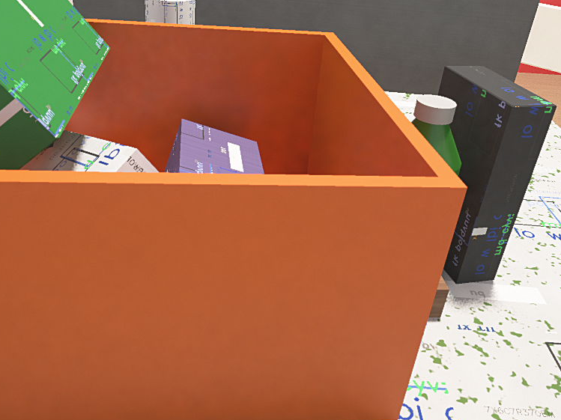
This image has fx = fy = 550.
Seen from the camera, of the spot at pixel (171, 157) and the spot at pixel (103, 56) the further one is the spot at pixel (171, 157).
The box at pixel (490, 163) has a depth from the camera of 42.7 cm.
Compared with the spot at pixel (13, 259), the spot at pixel (96, 102) is farther from the lens by 26.0 cm.
The camera is separated from the spot at pixel (263, 197) by 25.3 cm.
